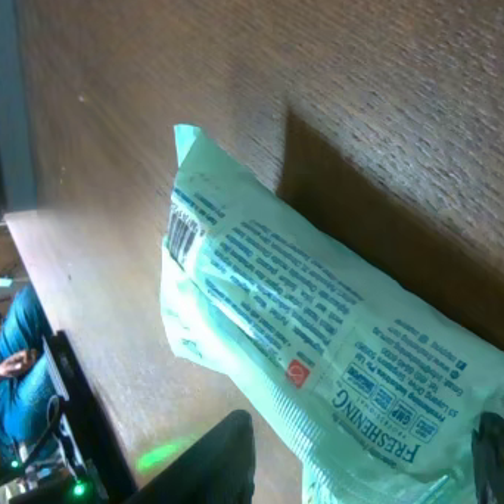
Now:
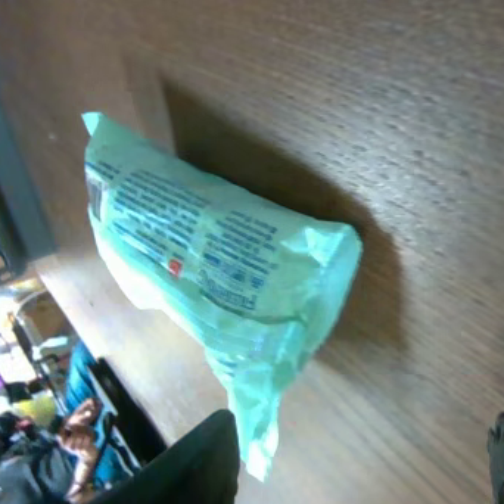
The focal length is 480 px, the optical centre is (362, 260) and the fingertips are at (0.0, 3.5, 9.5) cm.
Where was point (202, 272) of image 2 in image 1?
[343, 393]
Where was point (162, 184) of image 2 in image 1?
[288, 251]
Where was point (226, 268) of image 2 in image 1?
[382, 399]
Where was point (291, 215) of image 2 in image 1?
[483, 348]
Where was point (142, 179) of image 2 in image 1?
[258, 235]
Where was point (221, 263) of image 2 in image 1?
[376, 389]
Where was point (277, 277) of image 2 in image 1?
[451, 426]
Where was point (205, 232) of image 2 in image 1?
[354, 339]
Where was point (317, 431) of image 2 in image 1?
out of view
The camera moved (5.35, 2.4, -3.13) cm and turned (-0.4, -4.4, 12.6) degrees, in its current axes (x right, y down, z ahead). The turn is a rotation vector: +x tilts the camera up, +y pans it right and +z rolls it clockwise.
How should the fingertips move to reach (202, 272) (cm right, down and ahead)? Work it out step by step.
Same point in image 1: (343, 393)
Lens distortion: small
Corrected for the turn = (343, 393) rotated by (0.4, 4.4, -12.6) degrees = (409, 387)
Disparity in x = 409 - 202 = 207 px
Pixels from centre = 409 - 362 = 47 px
Depth = (focal length · move right - pixels from centre · move ahead) / disparity = (480 · 5.35 - 47 · (-3.13)) / 207 = (2568 - (-147.11)) / 207 = 2715.11 / 207 = 13.1 cm
Right of the camera = (x - centre x) · depth / focal length = (202 - 362) · 13.1 / 480 = -4.4 cm
Down from the camera = (y - centre y) · depth / focal length = (272 - 260) · 13.1 / 480 = 0.3 cm
Offset = (right, down, depth) - fingertips = (-4.4, 0.3, 13.1) - (0.0, 3.5, 9.5) = (-4.4, -3.2, 3.6) cm
Is that point where the fingertips would close? no
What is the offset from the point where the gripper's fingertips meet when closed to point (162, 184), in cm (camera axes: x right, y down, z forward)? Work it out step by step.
Same point in image 1: (288, 251)
Lens distortion: small
Corrected for the turn = (288, 251) rotated by (0.4, 4.4, -12.6) degrees = (325, 260)
Disparity in x = 325 - 162 = 163 px
Pixels from centre = 325 - 362 = -37 px
Depth = (focal length · move right - pixels from centre · move ahead) / disparity = (480 · 5.35 - (-37) · (-3.13)) / 163 = (2568 - 115.81) / 163 = 2452.19 / 163 = 15.0 cm
Right of the camera = (x - centre x) · depth / focal length = (162 - 362) · 15.0 / 480 = -6.2 cm
Down from the camera = (y - centre y) · depth / focal length = (184 - 260) · 15.0 / 480 = -2.4 cm
Offset = (right, down, depth) - fingertips = (-6.2, -2.4, 15.0) - (0.0, 3.5, 9.5) = (-6.2, -5.9, 5.5) cm
Is that point where the fingertips would close? no
